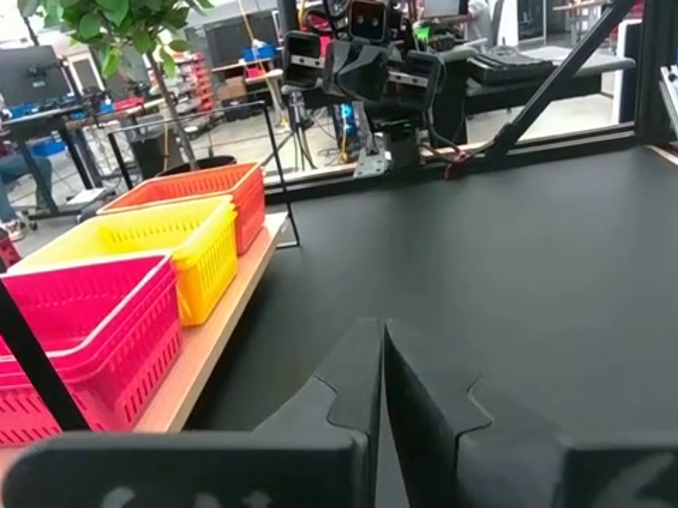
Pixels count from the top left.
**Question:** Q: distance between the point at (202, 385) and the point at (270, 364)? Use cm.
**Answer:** ~4.8 centimetres

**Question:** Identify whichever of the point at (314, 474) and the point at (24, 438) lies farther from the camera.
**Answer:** the point at (24, 438)

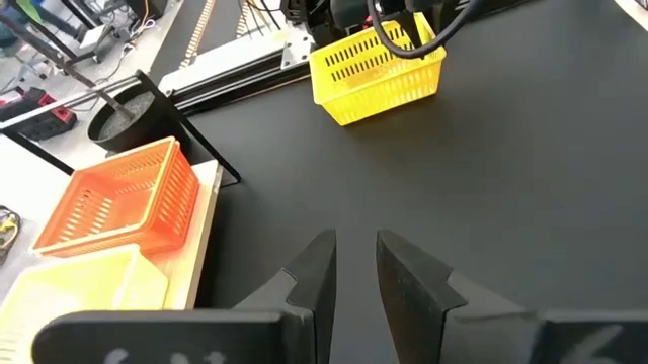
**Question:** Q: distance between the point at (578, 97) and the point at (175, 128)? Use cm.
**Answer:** ~52.0 centimetres

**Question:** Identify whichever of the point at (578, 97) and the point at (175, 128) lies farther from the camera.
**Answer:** the point at (175, 128)

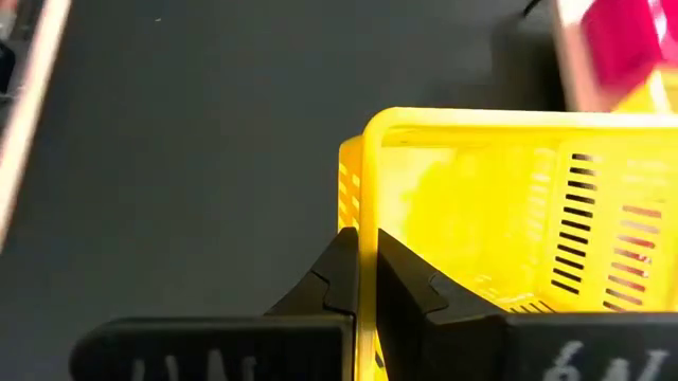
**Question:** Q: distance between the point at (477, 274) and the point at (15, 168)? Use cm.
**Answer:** ~35.1 centimetres

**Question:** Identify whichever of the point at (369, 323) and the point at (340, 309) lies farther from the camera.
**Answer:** the point at (369, 323)

